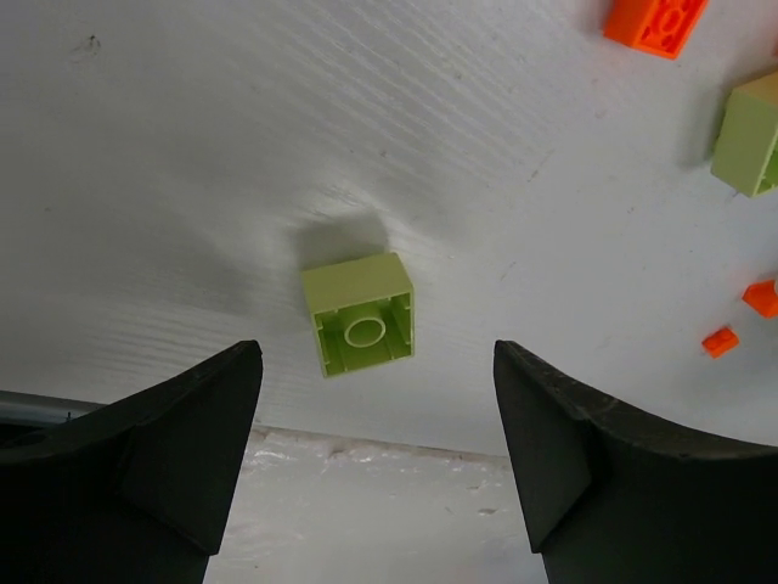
1. If the orange cube seen at (654, 27) should be pushed away from the lime green brick seen at (360, 298), do the fingers go on its left or right side in the camera image? Answer in JSON.
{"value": "left"}
2. Hauling the lime green brick seen at (360, 298) over to the orange cube seen at (654, 27), which side of the lime green brick seen at (360, 298) is the trailing side, left or right? Answer in JSON.
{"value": "left"}
